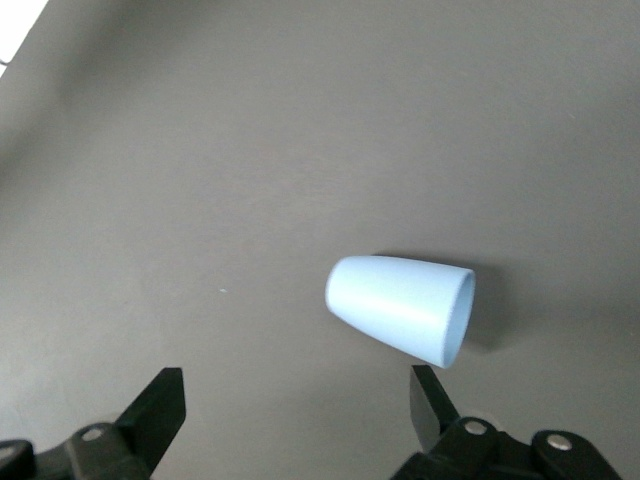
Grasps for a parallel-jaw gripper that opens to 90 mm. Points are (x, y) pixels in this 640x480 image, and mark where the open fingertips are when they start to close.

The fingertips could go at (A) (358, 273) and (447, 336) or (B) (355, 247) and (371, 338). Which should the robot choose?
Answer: B

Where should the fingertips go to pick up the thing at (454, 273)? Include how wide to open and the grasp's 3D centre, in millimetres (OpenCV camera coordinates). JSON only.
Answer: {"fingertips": [[393, 352], [409, 251]], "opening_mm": 85, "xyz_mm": [62, 47, 307]}

